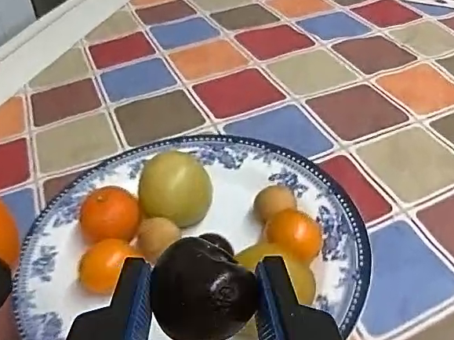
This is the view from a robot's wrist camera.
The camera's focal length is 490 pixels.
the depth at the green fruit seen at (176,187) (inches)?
Roughly 11.6 inches.
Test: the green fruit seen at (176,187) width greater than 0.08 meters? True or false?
false
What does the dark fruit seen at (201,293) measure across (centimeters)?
Something like 2.7 centimeters.
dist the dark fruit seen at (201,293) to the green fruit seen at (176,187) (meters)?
Somewhere around 0.187 meters.
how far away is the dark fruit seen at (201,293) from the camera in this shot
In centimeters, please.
Depth: 10.9 centimeters.
